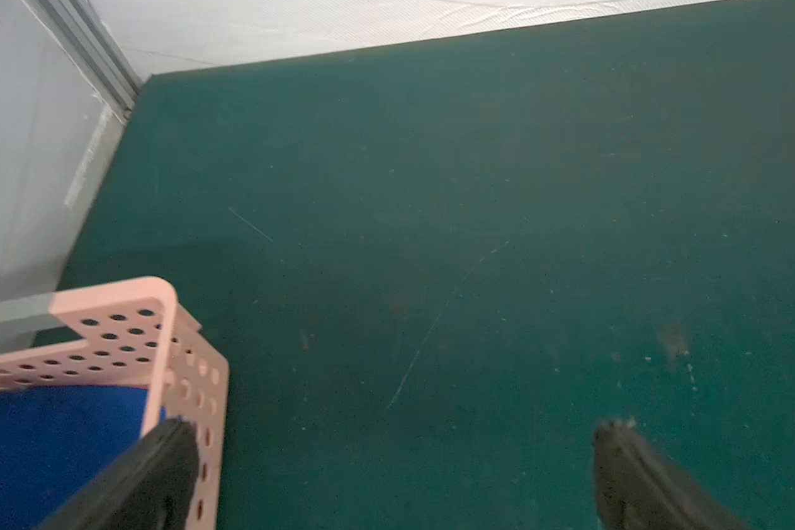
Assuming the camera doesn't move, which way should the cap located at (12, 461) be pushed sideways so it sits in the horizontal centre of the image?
right
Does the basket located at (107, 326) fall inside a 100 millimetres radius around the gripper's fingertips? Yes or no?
no
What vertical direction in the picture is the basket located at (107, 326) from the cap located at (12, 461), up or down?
up
